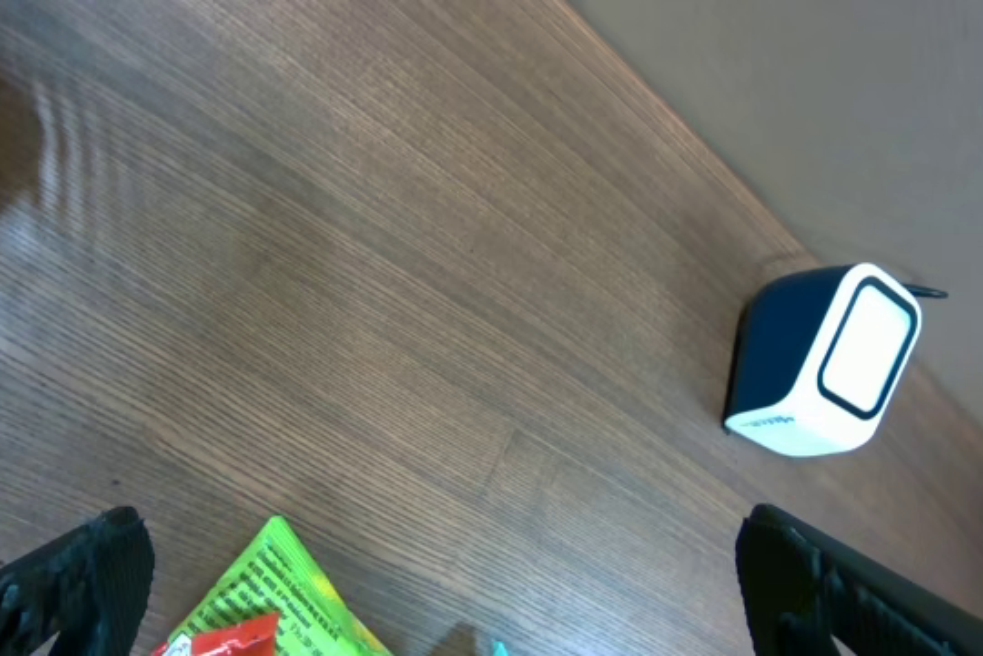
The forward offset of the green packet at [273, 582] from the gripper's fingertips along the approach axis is 4 in.
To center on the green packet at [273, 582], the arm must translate left.
